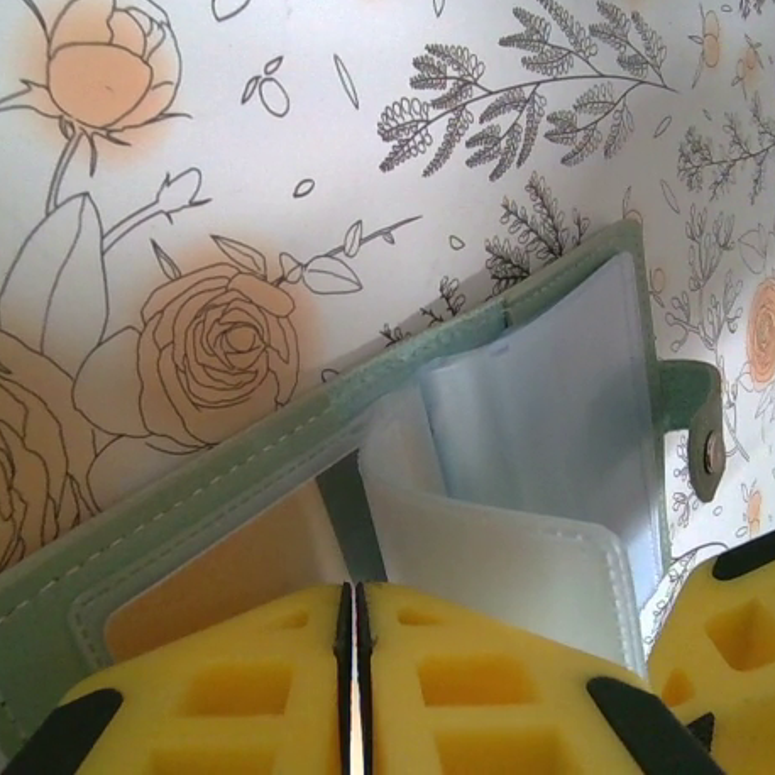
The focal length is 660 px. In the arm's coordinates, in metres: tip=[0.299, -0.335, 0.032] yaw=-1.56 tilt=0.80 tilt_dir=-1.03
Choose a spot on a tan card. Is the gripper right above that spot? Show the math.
Tan card: pixel (210, 594)
Where the gripper would land: (314, 591)
Error right in the picture ~ -0.018 m
Error up in the picture ~ 0.005 m
Picture right, in the arm's axes = (cos(yaw), sin(yaw)) = (cos(-1.56), sin(-1.56)) = (0.011, -1.000)
Picture up, in the arm's axes = (-sin(yaw), cos(yaw)) = (1.000, 0.011)
Move = error right * picture right + error up * picture up = -0.018 * (0.011, -1.000) + 0.005 * (1.000, 0.011) = (0.005, 0.018) m
New position = tip + move = (0.299, -0.335) + (0.005, 0.018) = (0.304, -0.317) m
Distance to move = sqrt(0.005**2 + 0.018**2) = 0.019 m
Lined up (within 0.02 m)? 0.019 < 0.02, so yes
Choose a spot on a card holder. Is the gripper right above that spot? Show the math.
Card holder: pixel (540, 388)
Where the gripper would land: (314, 591)
Error right in the picture ~ 0.058 m
Error up in the picture ~ 0.026 m
Picture right, in the arm's axes = (cos(yaw), sin(yaw)) = (cos(-1.56), sin(-1.56)) = (0.011, -1.000)
Picture up, in the arm's axes = (-sin(yaw), cos(yaw)) = (1.000, 0.011)
Move = error right * picture right + error up * picture up = 0.058 * (0.011, -1.000) + 0.026 * (1.000, 0.011) = (0.027, -0.058) m
New position = tip + move = (0.299, -0.335) + (0.027, -0.058) = (0.326, -0.393) m
Distance to move = sqrt(0.027**2 + (-0.058)**2) = 0.064 m
Lined up (within 0.02 m)? 0.064 >= 0.02, so no
